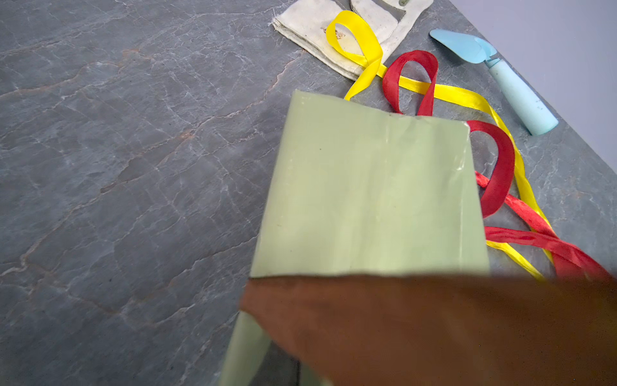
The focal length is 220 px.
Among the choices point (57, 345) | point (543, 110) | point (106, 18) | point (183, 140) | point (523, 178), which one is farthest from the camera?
point (543, 110)

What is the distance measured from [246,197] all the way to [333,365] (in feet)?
0.44

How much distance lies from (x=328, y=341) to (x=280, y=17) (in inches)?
11.72

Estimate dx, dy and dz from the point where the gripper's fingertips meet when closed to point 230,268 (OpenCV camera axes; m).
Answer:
(-0.058, 0.002, 0.060)

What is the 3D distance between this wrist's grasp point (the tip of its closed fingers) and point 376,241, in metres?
0.04

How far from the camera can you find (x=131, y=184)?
0.16 metres

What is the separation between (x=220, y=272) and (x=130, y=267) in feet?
0.19

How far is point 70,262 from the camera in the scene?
0.453 feet

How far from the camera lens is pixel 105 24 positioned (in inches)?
8.17

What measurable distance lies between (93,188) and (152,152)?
0.04 metres

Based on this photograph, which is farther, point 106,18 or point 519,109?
point 519,109

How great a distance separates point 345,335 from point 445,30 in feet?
1.42

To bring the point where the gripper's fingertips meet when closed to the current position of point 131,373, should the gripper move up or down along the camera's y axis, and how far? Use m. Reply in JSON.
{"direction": "down", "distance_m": 0.049}

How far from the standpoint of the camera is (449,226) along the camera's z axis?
0.12 meters

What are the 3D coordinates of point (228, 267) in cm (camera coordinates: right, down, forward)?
(-5.9, 5.2, 15.5)

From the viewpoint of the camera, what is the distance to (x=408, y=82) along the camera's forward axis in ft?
0.88

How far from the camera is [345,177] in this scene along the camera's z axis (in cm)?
11.6

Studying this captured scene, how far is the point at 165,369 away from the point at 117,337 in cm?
3.4

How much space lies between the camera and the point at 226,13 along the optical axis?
24.6cm

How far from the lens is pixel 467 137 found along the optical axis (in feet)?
0.46

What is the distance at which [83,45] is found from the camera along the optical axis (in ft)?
0.64

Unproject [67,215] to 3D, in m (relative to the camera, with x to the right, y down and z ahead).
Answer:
(-0.165, 0.016, 0.147)

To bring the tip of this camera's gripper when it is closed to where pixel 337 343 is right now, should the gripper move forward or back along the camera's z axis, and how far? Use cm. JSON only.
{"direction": "back", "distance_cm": 2.4}

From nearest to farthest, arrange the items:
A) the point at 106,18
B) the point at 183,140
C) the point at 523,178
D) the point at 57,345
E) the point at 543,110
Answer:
the point at 57,345, the point at 183,140, the point at 106,18, the point at 523,178, the point at 543,110

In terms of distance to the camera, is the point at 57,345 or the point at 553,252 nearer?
the point at 57,345

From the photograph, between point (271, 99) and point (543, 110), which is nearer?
point (271, 99)

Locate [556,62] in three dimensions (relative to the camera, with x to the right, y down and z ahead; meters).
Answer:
(0.356, -0.173, 0.313)
